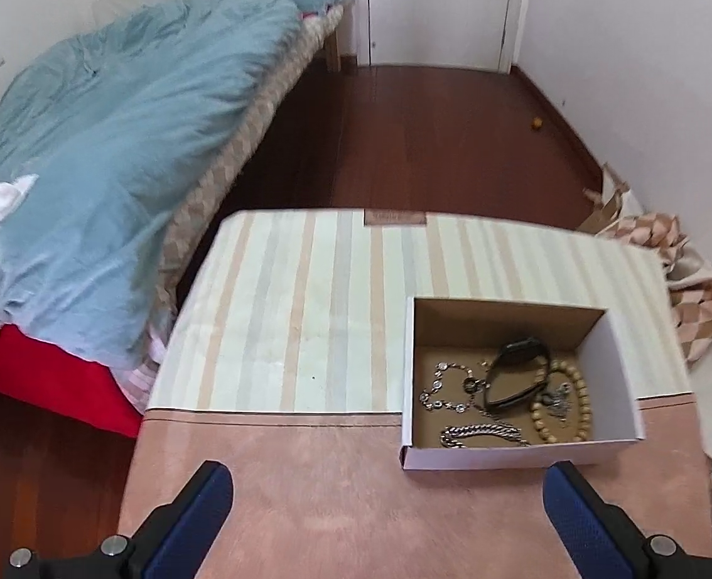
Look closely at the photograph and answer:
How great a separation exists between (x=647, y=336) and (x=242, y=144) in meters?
0.71

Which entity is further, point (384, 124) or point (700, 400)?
point (384, 124)

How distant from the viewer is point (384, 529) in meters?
0.25

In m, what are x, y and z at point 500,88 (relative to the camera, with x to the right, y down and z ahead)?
(0.783, -1.182, 1.885)

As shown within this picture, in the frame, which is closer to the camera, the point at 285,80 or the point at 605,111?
the point at 285,80

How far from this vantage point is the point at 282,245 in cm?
45.1

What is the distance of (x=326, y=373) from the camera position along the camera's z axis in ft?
1.12

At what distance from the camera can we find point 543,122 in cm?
161.2

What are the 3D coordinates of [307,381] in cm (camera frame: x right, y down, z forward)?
(-4.4, 8.2, 33.8)

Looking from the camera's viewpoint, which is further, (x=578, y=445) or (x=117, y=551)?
(x=578, y=445)

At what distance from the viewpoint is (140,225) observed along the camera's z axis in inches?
15.45

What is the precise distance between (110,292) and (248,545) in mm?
288

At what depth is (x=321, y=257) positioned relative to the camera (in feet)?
1.42

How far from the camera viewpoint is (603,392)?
0.28 meters

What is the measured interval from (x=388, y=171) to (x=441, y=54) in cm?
133.9

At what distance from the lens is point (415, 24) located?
188.7 cm

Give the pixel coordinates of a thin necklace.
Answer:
(446, 391)

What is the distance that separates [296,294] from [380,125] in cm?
137.0
